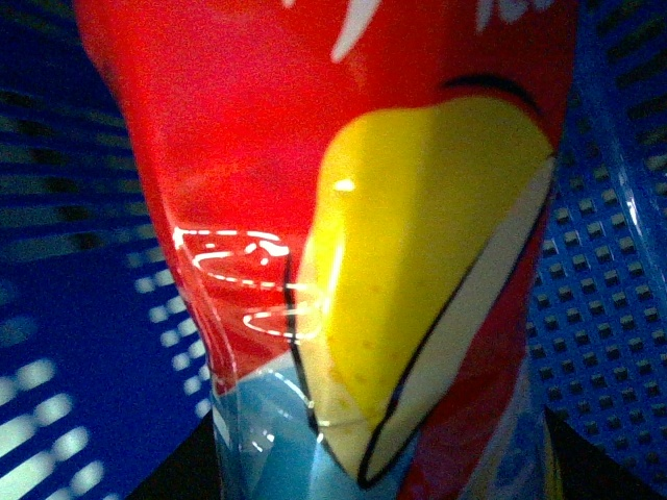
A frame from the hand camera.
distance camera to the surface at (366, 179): 58 mm.
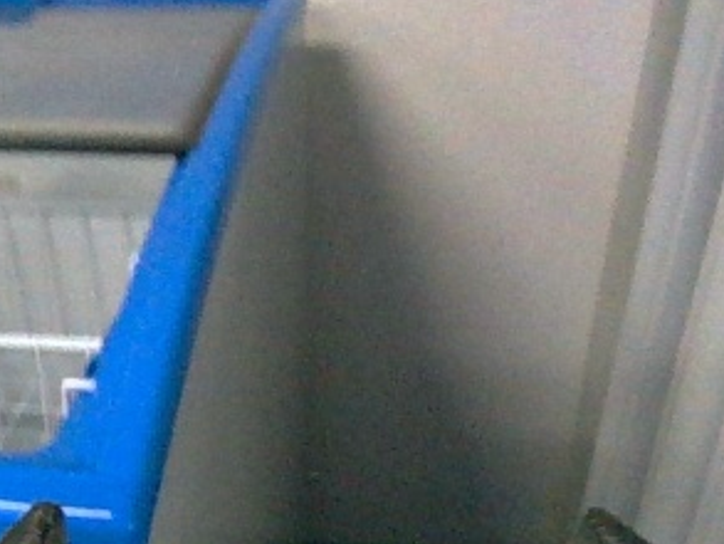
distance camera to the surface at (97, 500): 380 mm.
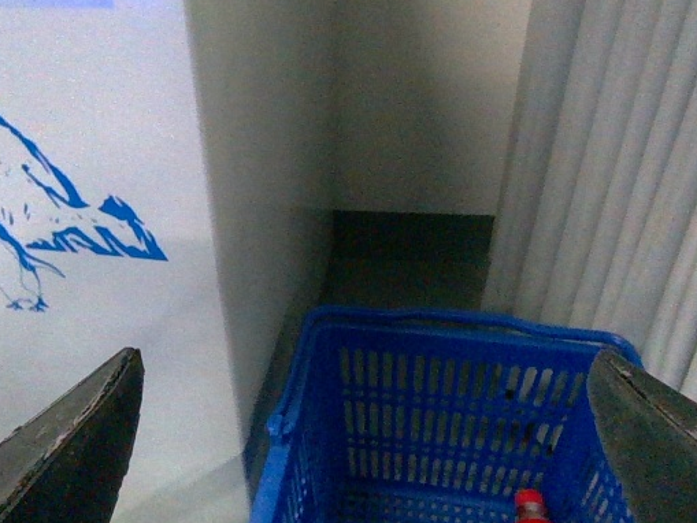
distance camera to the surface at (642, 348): 522 mm.
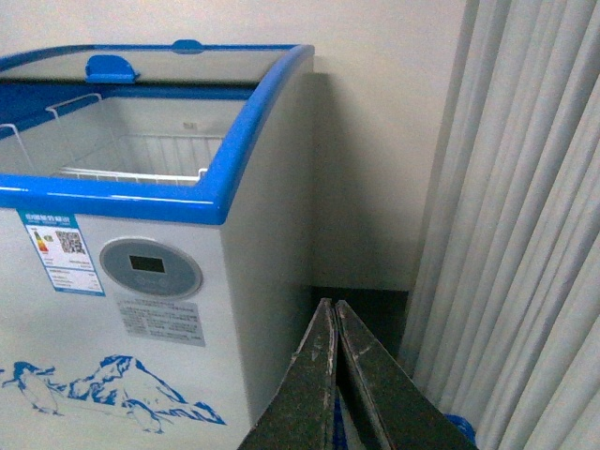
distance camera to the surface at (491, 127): 559 mm.
